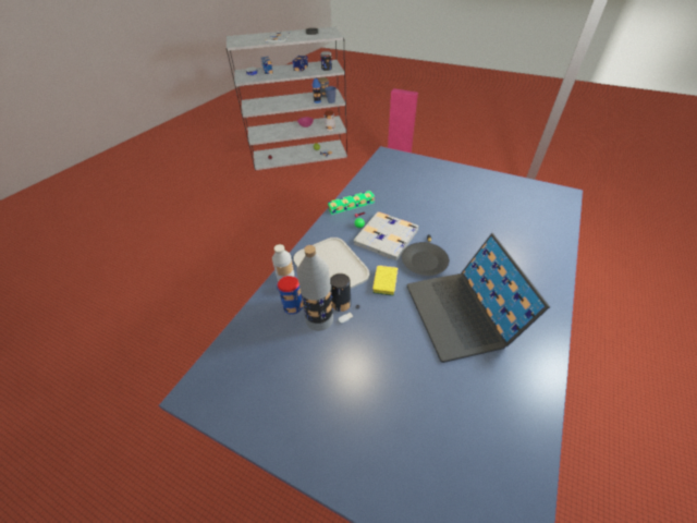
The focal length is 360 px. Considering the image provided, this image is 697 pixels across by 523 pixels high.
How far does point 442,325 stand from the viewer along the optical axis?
111.3 centimetres

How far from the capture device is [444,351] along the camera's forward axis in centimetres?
105.0

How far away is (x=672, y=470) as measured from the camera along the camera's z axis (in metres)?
1.467

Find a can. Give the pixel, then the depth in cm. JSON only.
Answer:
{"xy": [340, 291], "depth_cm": 109.3}

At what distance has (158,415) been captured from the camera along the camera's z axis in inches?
65.70

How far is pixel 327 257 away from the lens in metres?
1.342

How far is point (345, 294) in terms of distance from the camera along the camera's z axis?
1.113 metres

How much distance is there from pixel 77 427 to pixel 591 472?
222.6 centimetres

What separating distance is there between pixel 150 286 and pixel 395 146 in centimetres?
199.1

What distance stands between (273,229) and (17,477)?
1.767 m

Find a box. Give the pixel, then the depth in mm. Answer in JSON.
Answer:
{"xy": [351, 203], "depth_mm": 1522}

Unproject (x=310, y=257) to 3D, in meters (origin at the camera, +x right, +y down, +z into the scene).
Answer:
(-0.097, -0.010, 0.932)

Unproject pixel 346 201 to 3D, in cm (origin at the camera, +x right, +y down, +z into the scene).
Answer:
(-0.7, -25.5, 152.2)

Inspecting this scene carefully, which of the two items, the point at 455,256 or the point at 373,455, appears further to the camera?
the point at 455,256

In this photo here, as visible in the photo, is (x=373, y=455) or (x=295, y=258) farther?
(x=295, y=258)

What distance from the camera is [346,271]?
1.290 metres

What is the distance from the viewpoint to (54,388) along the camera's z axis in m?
1.773

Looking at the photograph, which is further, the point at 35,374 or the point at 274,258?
the point at 35,374

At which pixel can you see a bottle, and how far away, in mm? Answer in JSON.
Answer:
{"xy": [282, 263], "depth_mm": 1187}

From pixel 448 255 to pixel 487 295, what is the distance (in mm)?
230
